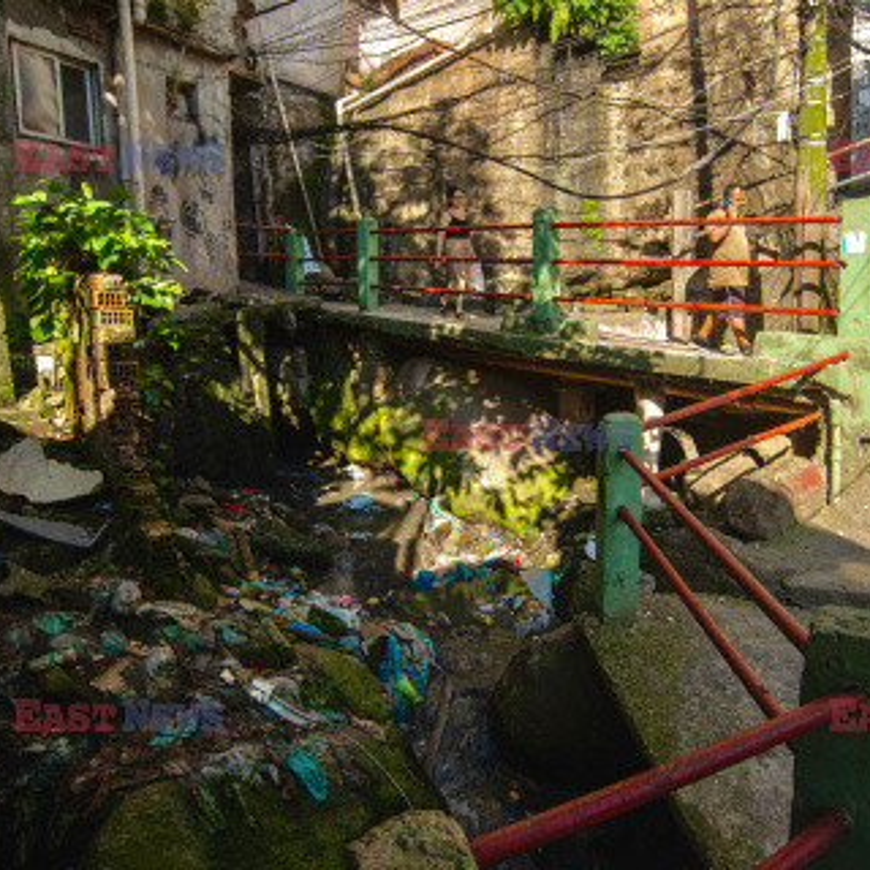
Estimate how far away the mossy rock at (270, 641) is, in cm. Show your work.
Endpoints: (238, 653), (295, 653)
Actual span ≈ 29.6 cm
Span in the image = 295 − 238 = 57 px
Focal length ≈ 710 px
Distance = focal length × actual span / span in the image = 710 × 29.6 / 57 = 368.7 cm
